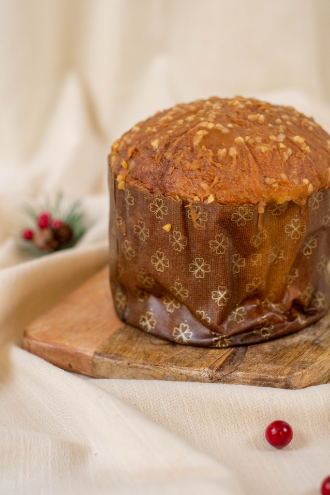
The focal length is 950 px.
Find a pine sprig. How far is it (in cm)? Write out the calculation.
Location: (54, 226)
Edge pixels: (19, 242), (84, 211)
Size in the image = √((84 - 19)² + (242 - 211)²) = 72 px
Actual size ≈ 5.8 cm
Depth = focal length × actual size / size in the image = 950 × 5.8 / 72 = 76.5 cm
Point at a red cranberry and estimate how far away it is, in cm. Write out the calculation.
Location: (279, 434)
Edge pixels: (264, 433), (292, 434)
Size in the image = √((292 - 264)² + (434 - 433)²) = 28 px
Actual size ≈ 1.6 cm
Depth = focal length × actual size / size in the image = 950 × 1.6 / 28 = 54.3 cm
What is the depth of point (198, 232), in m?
0.56
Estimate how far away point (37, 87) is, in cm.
88.3
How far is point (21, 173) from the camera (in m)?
0.86
